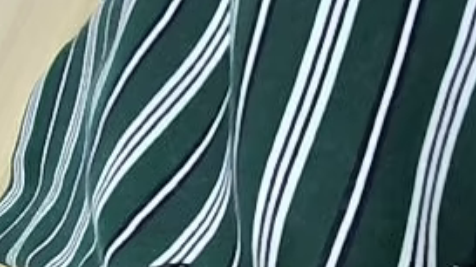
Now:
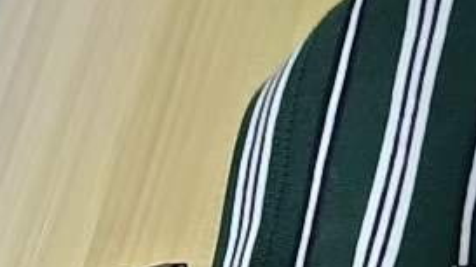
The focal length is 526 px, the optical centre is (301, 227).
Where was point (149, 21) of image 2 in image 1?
[60, 28]
